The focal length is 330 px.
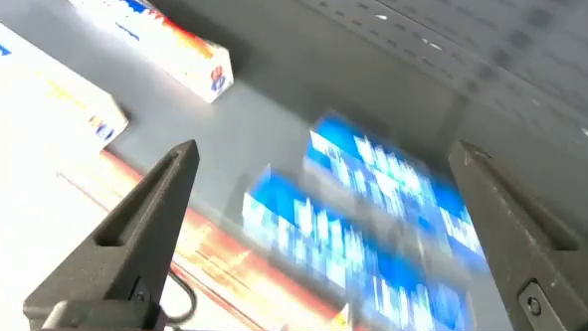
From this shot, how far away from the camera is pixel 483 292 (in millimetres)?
284

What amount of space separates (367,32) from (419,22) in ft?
0.21

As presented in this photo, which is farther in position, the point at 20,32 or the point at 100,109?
the point at 20,32

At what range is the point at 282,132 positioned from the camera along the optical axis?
1.113 ft

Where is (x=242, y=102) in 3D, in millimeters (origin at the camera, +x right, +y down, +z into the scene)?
(-55, -66, 350)

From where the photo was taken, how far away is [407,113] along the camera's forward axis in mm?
371

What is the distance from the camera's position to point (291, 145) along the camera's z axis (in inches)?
13.12

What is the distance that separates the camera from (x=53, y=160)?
0.31 metres

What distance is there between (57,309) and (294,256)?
0.725 ft

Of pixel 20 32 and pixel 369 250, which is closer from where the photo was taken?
pixel 369 250

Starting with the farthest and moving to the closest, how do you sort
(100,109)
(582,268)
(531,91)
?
1. (531,91)
2. (100,109)
3. (582,268)

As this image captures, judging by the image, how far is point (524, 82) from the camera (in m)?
0.34

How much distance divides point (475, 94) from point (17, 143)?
1.559ft

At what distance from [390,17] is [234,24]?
0.18 metres

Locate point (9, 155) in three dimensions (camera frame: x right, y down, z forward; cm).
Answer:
(-26.3, -0.9, 30.8)

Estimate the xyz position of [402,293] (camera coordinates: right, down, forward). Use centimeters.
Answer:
(7.5, 8.9, 23.0)

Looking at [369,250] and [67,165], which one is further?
[67,165]

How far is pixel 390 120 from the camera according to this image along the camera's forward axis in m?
0.36

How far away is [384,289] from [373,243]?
3.3 centimetres

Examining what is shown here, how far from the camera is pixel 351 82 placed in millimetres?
381

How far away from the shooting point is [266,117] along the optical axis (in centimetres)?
34.6

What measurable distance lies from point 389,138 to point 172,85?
23.6cm

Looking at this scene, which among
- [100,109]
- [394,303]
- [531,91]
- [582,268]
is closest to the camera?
[582,268]
